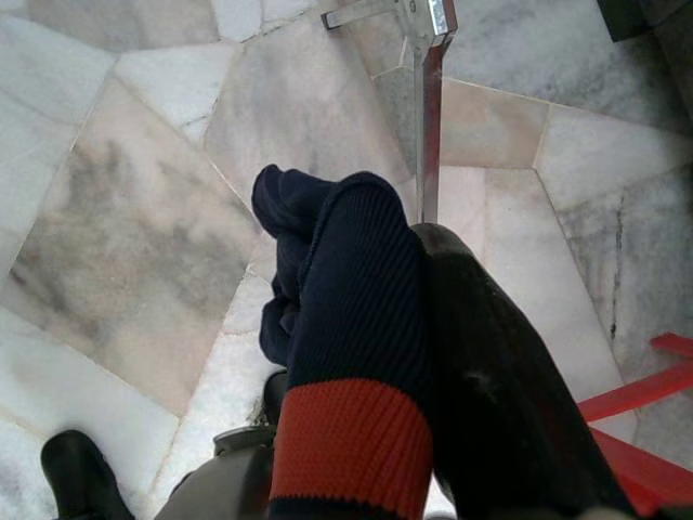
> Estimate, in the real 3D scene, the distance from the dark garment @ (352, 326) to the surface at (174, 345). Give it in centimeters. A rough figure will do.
63 cm
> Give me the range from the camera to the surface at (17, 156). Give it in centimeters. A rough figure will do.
64 cm
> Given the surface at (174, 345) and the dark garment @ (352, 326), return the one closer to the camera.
The dark garment @ (352, 326)
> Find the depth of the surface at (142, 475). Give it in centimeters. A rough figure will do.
61 cm
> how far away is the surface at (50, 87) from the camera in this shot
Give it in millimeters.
659 mm
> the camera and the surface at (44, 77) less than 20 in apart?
Nope
